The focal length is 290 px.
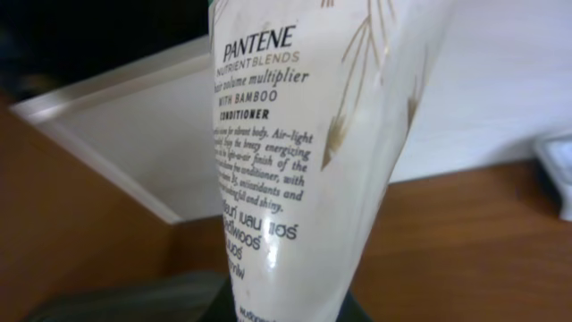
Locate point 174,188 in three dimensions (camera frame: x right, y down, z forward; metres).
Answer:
(-0.253, 0.060, 0.652)

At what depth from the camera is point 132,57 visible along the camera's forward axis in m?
0.477

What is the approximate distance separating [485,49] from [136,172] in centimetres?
66.5

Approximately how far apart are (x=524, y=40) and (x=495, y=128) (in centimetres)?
16.2

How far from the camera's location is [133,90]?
0.475 meters

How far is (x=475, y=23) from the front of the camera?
0.384m

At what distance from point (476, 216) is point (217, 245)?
532 millimetres

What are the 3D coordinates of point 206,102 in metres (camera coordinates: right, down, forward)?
(-0.136, -0.099, 0.486)

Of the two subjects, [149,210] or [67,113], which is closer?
[67,113]

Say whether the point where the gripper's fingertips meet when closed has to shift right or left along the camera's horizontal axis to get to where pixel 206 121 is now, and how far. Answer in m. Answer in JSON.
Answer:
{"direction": "left", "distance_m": 0.141}

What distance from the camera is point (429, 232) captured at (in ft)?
1.738

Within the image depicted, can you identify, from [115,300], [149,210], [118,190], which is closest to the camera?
[115,300]

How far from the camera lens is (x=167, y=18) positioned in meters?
0.442

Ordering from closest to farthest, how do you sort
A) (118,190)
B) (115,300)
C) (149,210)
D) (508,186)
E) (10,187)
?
(115,300) → (10,187) → (508,186) → (118,190) → (149,210)

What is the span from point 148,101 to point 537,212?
2.261ft

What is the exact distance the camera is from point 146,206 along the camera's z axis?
0.675 m

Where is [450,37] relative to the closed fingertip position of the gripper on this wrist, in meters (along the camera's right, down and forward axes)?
(0.226, -0.206, 0.302)

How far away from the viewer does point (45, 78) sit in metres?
0.498

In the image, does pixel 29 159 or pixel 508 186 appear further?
pixel 508 186

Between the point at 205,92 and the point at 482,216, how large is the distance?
531 mm

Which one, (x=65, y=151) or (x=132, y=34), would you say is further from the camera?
(x=65, y=151)

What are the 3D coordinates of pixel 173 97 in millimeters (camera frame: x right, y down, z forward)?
(-188, -107, 480)

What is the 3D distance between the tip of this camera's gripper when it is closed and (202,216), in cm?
68.2

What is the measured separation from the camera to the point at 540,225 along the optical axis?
0.478m

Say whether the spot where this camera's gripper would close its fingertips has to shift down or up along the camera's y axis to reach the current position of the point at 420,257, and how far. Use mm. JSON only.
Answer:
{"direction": "down", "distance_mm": 134}

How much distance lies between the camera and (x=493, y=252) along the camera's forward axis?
47.4 centimetres

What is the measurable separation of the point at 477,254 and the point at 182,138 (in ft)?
1.822
